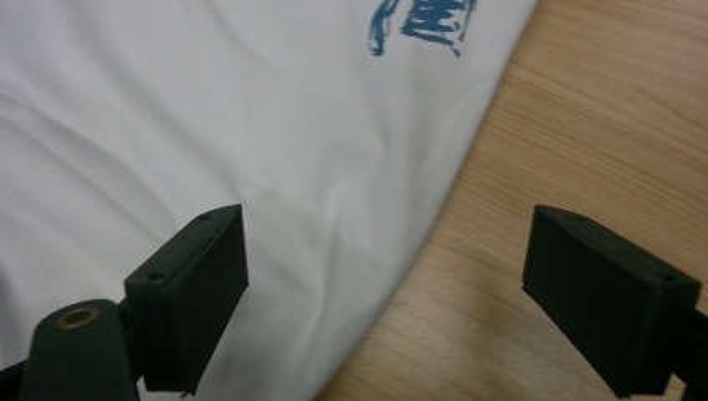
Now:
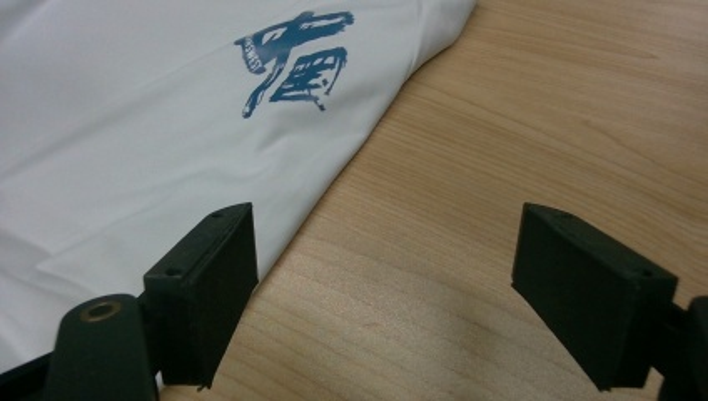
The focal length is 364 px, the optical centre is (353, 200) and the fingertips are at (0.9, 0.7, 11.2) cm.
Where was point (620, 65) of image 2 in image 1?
[680, 27]
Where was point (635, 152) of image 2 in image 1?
[695, 126]
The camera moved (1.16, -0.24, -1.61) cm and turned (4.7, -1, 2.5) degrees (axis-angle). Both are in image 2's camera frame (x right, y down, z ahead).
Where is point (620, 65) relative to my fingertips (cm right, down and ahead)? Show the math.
Same point in image 1: (680, 27)
Lens distortion: small
Without the rotation = (680, 27) rotated by (-4.7, 1, -2.5) degrees = (672, 46)
Shift in x = 672 - 620 = 52 px
Pixels from centre = 672 - 353 = 319 px
Depth = (focal length * move right - pixels from centre * move ahead) / shift = (364 * 1.16 - 319 * (-1.61)) / 52 = (422.24 - (-513.59)) / 52 = 935.83 / 52 = 18.0 cm
Right of the camera = (x - centre x) * depth / focal length = (620 - 353) * 18.0 / 364 = 13.2 cm
Down from the camera = (y - centre y) * depth / focal length = (65 - 200) * 18.0 / 364 = -6.7 cm
Offset = (right, down, depth) - fingertips = (13.2, -6.7, 18.0) - (0.9, 0.7, 11.2) = (12.3, -7.4, 6.8) cm
Between the fingers? no
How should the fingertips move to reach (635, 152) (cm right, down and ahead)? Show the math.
Same point in image 1: (695, 126)
Lens distortion: small
Without the rotation = (695, 126) rotated by (-4.7, 1, -2.5) degrees = (699, 141)
Shift in x = 699 - 635 = 64 px
Pixels from centre = 699 - 353 = 346 px
Depth = (focal length * move right - pixels from centre * move ahead) / shift = (364 * 1.16 - 346 * (-1.61)) / 64 = (422.24 - (-557.06)) / 64 = 979.3 / 64 = 15.3 cm
Right of the camera = (x - centre x) * depth / focal length = (635 - 353) * 15.3 / 364 = 11.9 cm
Down from the camera = (y - centre y) * depth / focal length = (152 - 200) * 15.3 / 364 = -2.0 cm
Offset = (right, down, depth) - fingertips = (11.9, -2.0, 15.3) - (0.9, 0.7, 11.2) = (11.0, -2.7, 4.1) cm
Between the fingers? no
